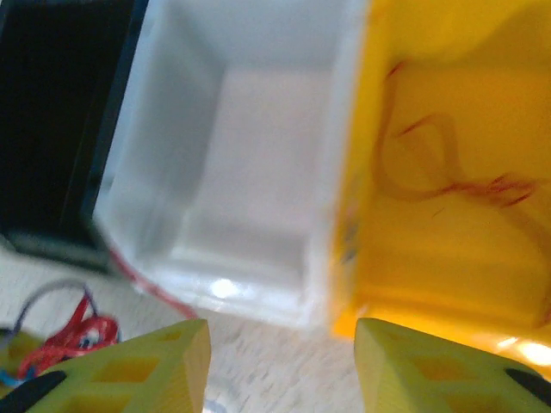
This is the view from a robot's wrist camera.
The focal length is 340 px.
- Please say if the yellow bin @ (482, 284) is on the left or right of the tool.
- Measured against the claw, the yellow bin @ (482, 284) lies right.
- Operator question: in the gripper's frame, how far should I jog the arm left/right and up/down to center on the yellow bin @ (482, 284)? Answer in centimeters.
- The sideways and vertical offset from the gripper's axis to the yellow bin @ (482, 284) is 10.9 centimeters right and 4.3 centimeters down.
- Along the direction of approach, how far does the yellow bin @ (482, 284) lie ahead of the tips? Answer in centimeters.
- The forward distance from the fingertips along the tool axis to the yellow bin @ (482, 284) is 7.6 centimeters.
